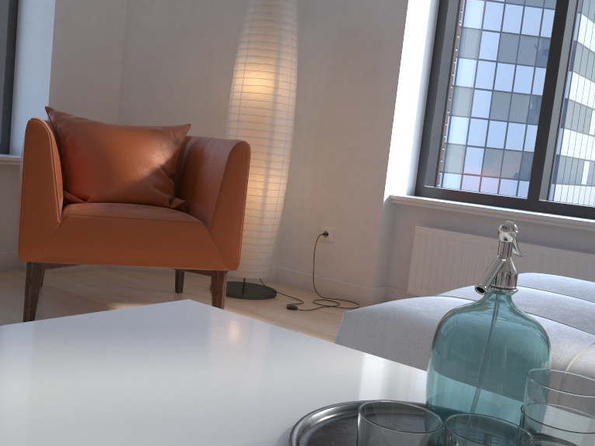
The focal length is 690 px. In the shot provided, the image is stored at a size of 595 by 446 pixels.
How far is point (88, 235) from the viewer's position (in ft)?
8.47

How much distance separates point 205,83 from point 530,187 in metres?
1.83

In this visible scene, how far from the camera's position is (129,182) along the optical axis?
2882mm

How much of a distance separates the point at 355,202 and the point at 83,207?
1.57m

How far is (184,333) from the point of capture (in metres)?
1.13

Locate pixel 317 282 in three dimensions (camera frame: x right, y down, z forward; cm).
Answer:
(11, 33, 388)

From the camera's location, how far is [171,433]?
735mm

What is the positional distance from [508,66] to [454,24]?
15.7 inches

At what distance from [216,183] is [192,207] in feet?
0.91

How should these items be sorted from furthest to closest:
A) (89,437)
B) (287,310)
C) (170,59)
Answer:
(170,59) > (287,310) > (89,437)

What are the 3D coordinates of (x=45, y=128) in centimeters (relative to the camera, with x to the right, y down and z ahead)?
(-93, -35, 249)

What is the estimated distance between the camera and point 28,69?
140 inches

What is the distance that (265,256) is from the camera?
3570mm

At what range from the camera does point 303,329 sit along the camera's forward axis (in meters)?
3.03

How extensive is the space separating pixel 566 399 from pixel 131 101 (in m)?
3.50

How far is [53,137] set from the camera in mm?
2564

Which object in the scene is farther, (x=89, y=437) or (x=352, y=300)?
(x=352, y=300)

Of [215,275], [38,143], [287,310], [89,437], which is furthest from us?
[287,310]

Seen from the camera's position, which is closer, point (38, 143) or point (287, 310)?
point (38, 143)

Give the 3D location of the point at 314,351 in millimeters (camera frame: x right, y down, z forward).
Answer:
(27, 209, 1115)

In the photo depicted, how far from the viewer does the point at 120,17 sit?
374cm

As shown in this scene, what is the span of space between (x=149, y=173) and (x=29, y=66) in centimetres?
115

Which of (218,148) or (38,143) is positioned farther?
(218,148)
